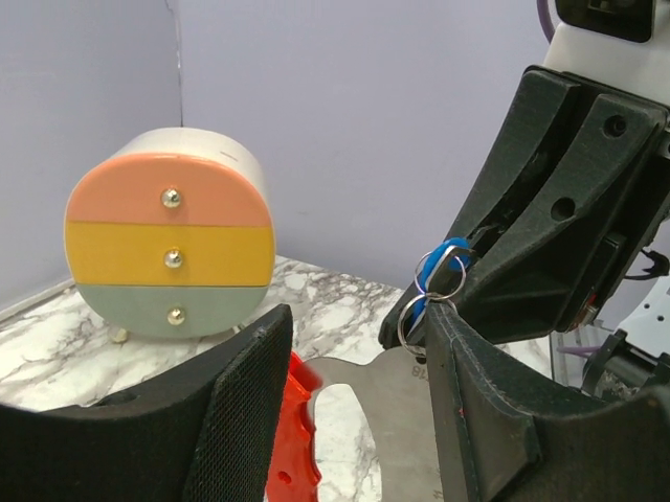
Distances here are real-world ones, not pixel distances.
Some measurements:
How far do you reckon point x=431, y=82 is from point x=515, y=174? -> approximately 59.4 cm
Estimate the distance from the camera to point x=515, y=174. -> approximately 16.8 cm
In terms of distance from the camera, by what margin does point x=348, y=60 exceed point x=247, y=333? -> approximately 62.9 cm
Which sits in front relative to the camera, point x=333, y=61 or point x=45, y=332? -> point x=45, y=332
